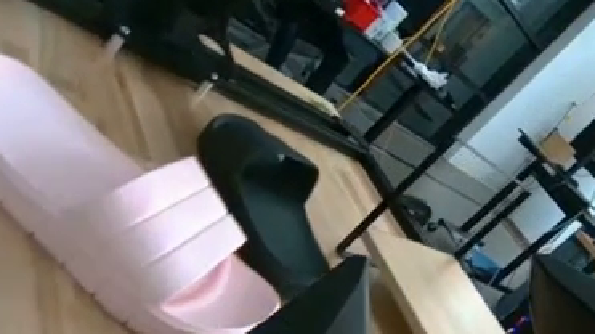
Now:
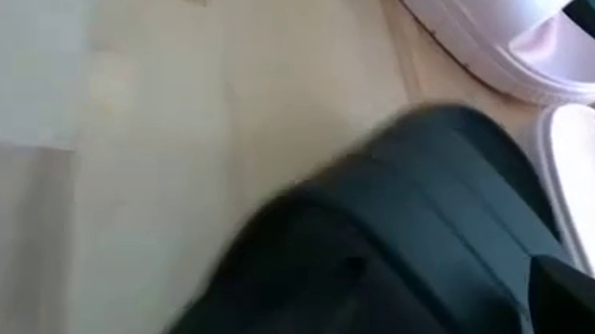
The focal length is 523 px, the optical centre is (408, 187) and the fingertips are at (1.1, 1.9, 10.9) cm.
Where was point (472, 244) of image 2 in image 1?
out of view
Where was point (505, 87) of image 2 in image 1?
out of view
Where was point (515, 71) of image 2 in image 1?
[168, 326]
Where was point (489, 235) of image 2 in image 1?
out of view
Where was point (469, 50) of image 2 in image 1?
[124, 311]
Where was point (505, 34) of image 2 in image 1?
[157, 297]
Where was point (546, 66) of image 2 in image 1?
[199, 317]
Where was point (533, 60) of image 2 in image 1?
[188, 312]
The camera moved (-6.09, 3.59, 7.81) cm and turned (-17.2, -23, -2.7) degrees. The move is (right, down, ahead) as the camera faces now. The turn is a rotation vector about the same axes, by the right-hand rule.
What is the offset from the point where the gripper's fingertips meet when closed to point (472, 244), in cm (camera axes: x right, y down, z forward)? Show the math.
In image 1: out of view, so can't triangulate
Depth ≈ 11.3 cm
Right of the camera = (x - centre x) × depth / focal length = (472 - 408) × 11.3 / 523 = 1.4 cm
Down from the camera = (y - centre y) × depth / focal length = (244 - 187) × 11.3 / 523 = 1.2 cm
Offset = (right, down, depth) - fingertips = (1.4, 1.2, 11.3) - (1.1, 1.9, 10.9) = (0.3, -0.7, 0.4) cm
Is that point where the fingertips would close? maybe
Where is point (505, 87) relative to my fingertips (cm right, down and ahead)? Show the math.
In image 1: out of view, so can't triangulate
Depth ≈ 26.2 cm
Right of the camera = (x - centre x) × depth / focal length = (505 - 408) × 26.2 / 523 = 4.9 cm
Down from the camera = (y - centre y) × depth / focal length = (87 - 187) × 26.2 / 523 = -5.0 cm
Offset = (right, down, depth) - fingertips = (4.9, -5.0, 26.2) - (1.1, 1.9, 10.9) = (3.8, -6.9, 15.3) cm
Is that point where the fingertips would close? no
